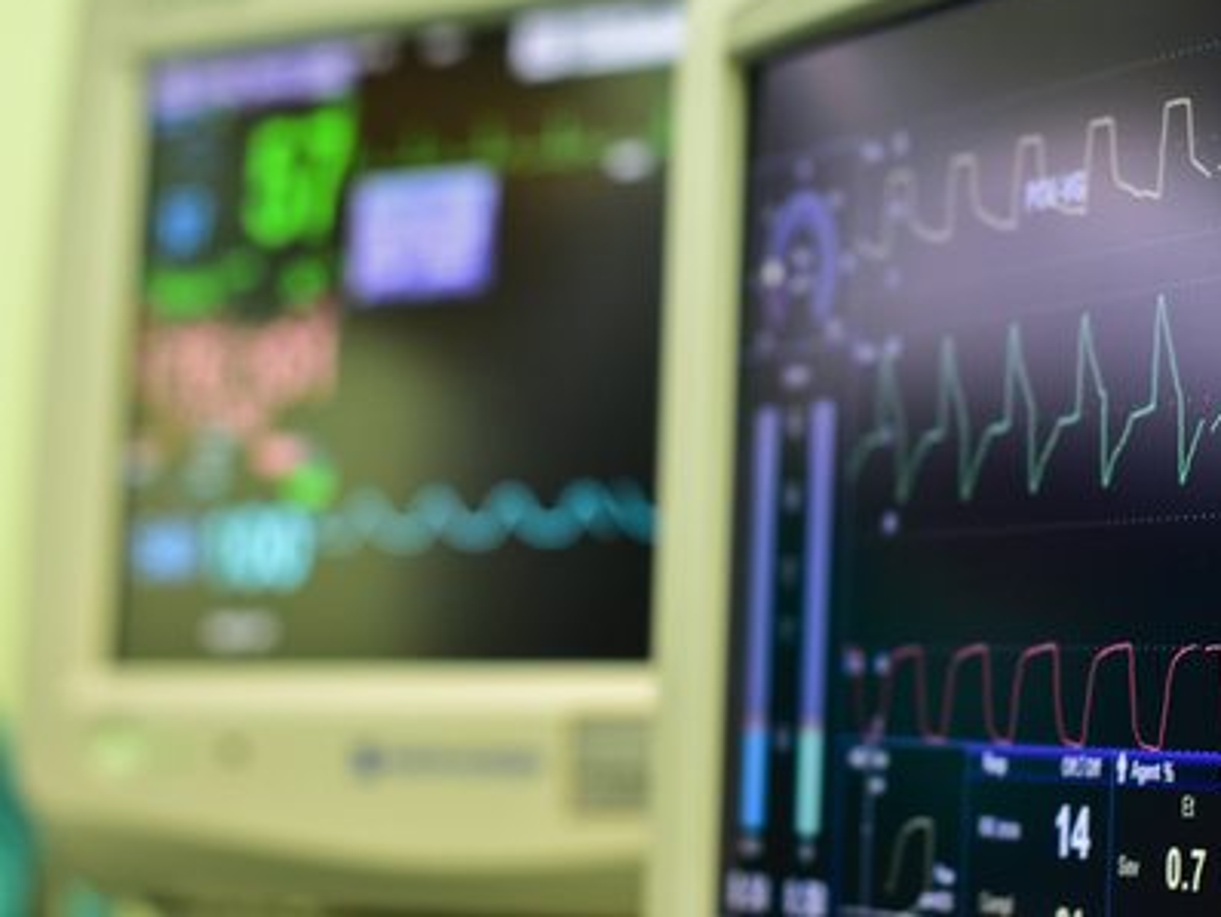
How do the spot at pixel (1090, 740) and the monitor screen at pixel (400, 345) compare, which is closer to the camera?
(A) the monitor screen at pixel (400, 345)
(B) the spot at pixel (1090, 740)
Answer: B
Check the photo: how much farther is the spot at pixel (127, 443) than the spot at pixel (710, 449)?
(A) 0.9 ft
(B) 1.5 ft
Answer: B
the spot at pixel (200, 292) further than 3.4 ft from cam
(A) No
(B) Yes
Answer: B
Determine the distance from the monitor screen at pixel (400, 345) to the spot at pixel (710, 449).
(A) 1.3 ft
(B) 2.3 ft
Answer: A
